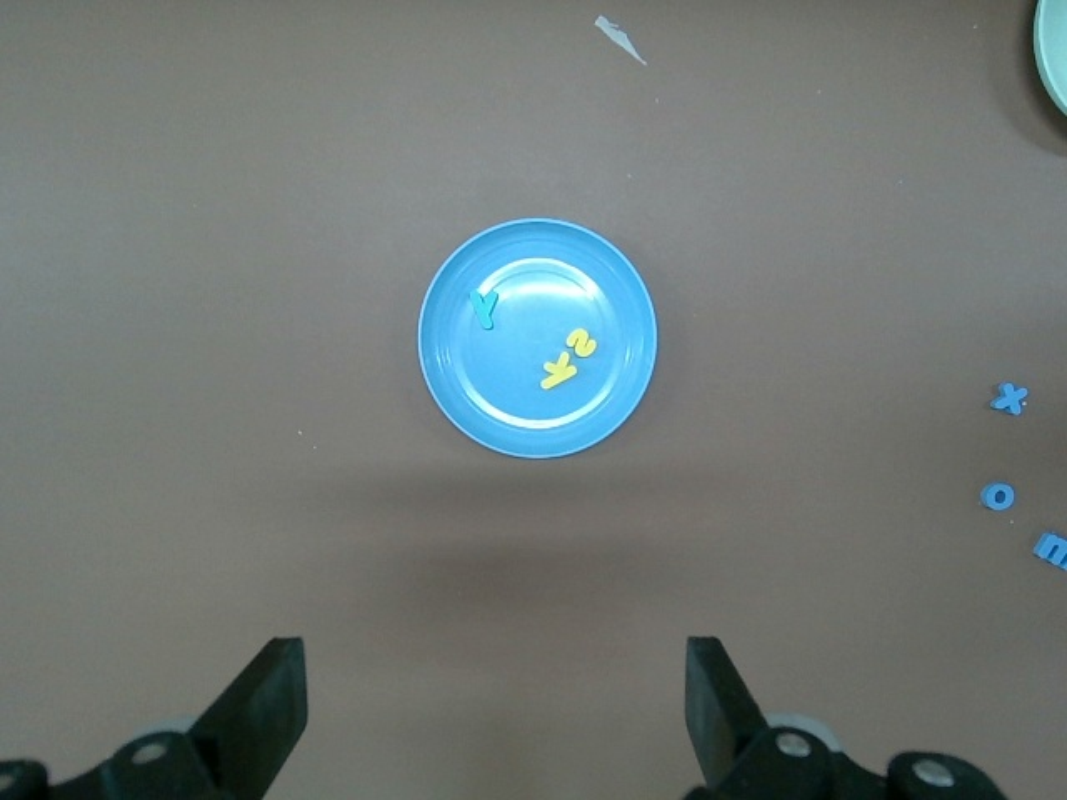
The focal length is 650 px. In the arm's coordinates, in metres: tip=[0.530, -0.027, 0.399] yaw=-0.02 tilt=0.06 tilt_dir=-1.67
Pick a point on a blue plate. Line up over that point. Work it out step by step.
Blue plate: pixel (500, 419)
Where the gripper would land: (529, 411)
Gap right in the picture ≈ -0.024 m
Gap up in the picture ≈ -0.006 m
Picture right, in the arm's axes = (cos(yaw), sin(yaw)) = (cos(-0.02), sin(-0.02)) = (1.000, -0.020)
Picture up, in the arm's axes = (-sin(yaw), cos(yaw)) = (0.020, 1.000)
Move = gap right * picture right + gap up * picture up = -0.024 * (1.000, -0.020) + (-0.006) * (0.020, 1.000) = (-0.024, -0.006) m
Goal = tip + move = (0.530, -0.027) + (-0.024, -0.006) = (0.506, -0.033) m
Distance to move = sqrt((-0.024)^2 + (-0.006)^2) = 0.025 m
Lined up before moving (within 0.02 m)? 0.025 >= 0.02, so no
